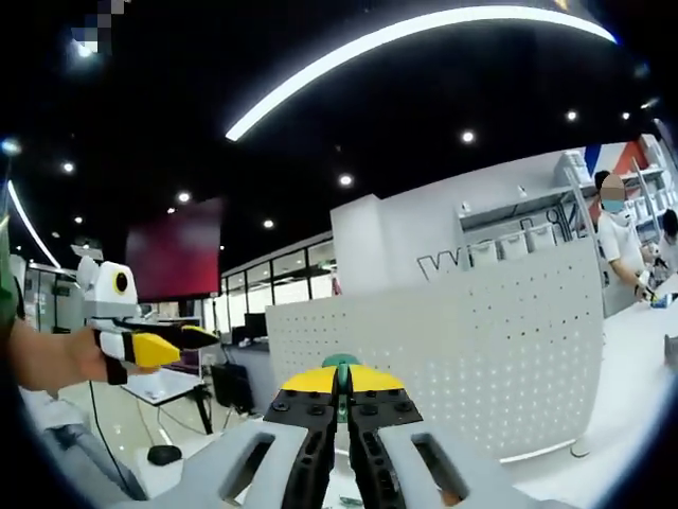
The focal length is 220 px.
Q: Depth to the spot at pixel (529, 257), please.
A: 24.9 centimeters.
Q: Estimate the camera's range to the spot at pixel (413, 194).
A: 285.7 centimeters.
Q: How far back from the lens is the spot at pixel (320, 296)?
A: 404.6 centimeters.
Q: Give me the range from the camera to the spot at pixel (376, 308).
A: 38.2 centimeters.
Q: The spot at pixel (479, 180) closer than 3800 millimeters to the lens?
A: Yes.
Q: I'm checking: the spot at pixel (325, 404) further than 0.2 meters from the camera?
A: No.
